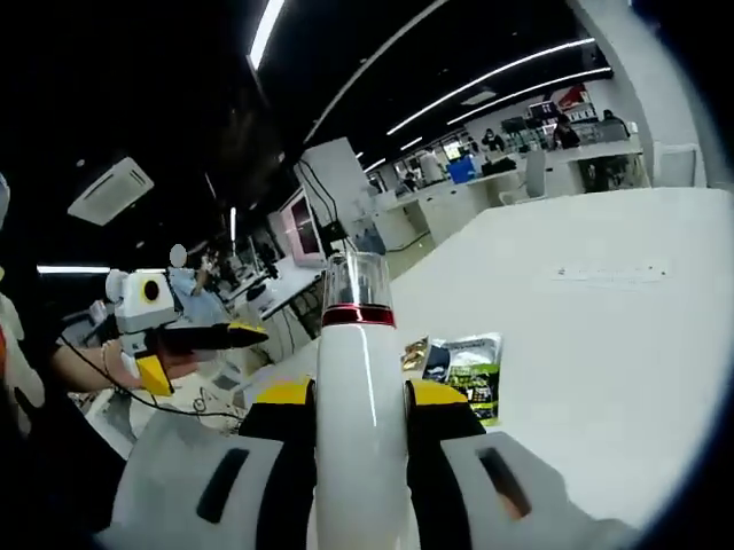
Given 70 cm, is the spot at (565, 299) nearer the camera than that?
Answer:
Yep.
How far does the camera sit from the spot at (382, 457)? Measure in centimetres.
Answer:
7.2 cm.
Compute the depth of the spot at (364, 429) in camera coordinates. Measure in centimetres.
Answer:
7.9 cm.
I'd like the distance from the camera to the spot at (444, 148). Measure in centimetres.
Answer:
505.8 cm.
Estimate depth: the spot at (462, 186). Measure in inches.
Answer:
92.6 in.
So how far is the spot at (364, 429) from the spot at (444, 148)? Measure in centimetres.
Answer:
619.4 cm.
